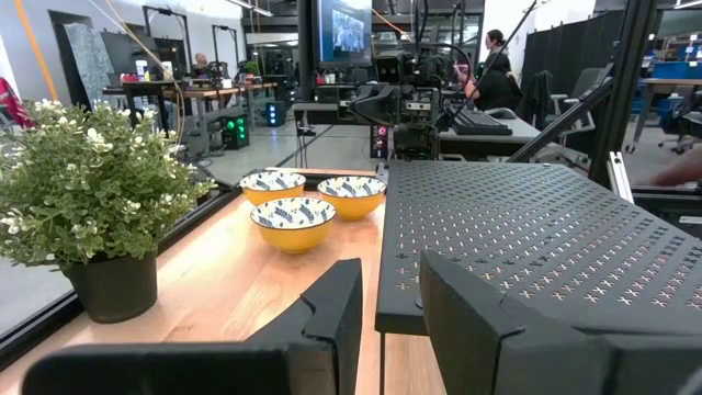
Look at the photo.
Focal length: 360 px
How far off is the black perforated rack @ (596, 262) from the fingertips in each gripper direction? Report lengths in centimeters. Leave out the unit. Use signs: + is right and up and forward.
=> [14.4, -5.8, 10.1]
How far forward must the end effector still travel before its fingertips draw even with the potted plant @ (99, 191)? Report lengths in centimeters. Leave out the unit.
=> 17.6
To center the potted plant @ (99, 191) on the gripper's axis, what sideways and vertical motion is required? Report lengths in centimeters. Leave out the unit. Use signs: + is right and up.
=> [-22.0, -3.6]
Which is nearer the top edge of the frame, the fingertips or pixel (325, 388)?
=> the fingertips
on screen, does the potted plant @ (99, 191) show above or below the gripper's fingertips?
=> above
